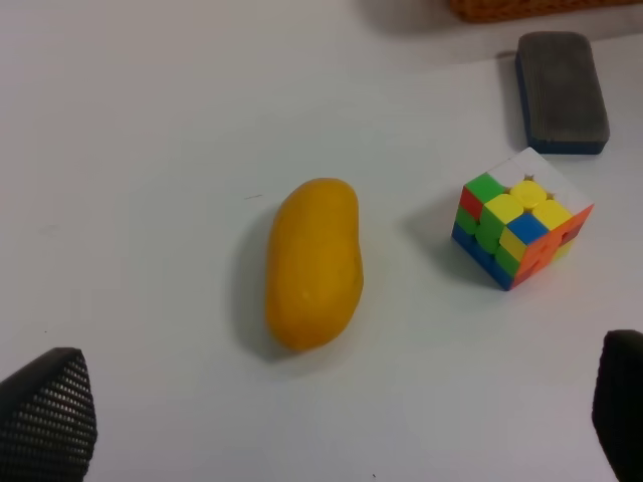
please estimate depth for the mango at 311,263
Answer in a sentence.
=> The depth is 29 centimetres.
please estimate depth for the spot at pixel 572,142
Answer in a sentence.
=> The depth is 35 centimetres.
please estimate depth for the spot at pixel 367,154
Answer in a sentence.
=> The depth is 36 centimetres.
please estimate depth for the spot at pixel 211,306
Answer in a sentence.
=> The depth is 33 centimetres.
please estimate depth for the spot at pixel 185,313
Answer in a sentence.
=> The depth is 32 centimetres.
